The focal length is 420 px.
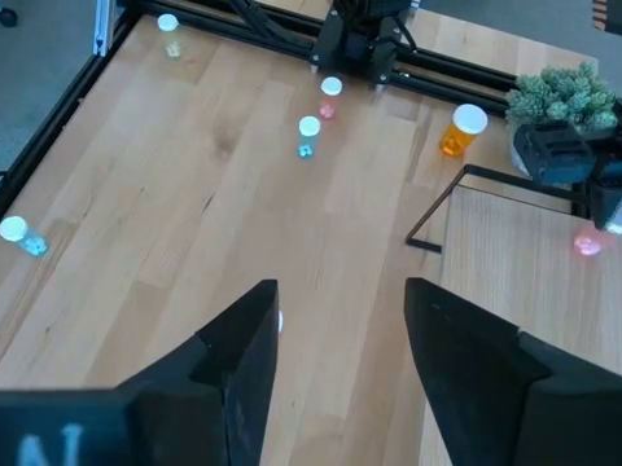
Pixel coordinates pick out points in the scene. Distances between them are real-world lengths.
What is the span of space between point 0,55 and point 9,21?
6.61 inches

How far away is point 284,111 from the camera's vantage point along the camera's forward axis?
24.43 inches

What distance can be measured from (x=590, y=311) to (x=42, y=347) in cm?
55.3

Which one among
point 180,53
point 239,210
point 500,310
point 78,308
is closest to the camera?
point 500,310

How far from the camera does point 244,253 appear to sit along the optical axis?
52.4 centimetres

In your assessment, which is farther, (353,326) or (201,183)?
(201,183)

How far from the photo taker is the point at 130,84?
2.020 feet

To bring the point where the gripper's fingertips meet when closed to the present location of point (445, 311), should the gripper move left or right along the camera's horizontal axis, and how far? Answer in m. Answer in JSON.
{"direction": "right", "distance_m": 0.019}

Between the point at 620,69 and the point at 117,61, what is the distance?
205.3cm

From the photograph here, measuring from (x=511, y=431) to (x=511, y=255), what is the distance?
0.362m

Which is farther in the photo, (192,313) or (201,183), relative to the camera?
(201,183)

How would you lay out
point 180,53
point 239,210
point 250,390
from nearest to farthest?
point 250,390, point 239,210, point 180,53

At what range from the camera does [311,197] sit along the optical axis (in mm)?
566

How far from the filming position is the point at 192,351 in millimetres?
68

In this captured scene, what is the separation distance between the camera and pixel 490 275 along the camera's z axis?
15.08 inches

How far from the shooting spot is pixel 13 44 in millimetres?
1651

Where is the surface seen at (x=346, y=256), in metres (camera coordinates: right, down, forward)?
(0.045, 0.030, 0.536)

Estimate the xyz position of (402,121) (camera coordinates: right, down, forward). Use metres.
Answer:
(0.137, -0.169, 0.636)

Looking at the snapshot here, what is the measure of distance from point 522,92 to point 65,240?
608 mm

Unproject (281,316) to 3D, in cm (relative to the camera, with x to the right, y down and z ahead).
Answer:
(-3.5, 9.8, 49.6)

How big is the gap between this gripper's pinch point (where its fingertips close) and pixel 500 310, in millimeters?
309

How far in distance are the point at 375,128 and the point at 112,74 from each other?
402 millimetres

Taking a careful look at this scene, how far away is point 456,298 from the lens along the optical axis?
0.093 m

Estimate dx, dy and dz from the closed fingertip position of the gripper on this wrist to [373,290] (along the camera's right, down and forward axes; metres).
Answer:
(0.069, 0.053, 0.412)

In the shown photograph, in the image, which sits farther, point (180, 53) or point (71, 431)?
point (180, 53)

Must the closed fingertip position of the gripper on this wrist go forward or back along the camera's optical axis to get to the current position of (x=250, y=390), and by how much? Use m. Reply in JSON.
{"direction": "back", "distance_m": 0.036}

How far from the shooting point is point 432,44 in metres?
0.710
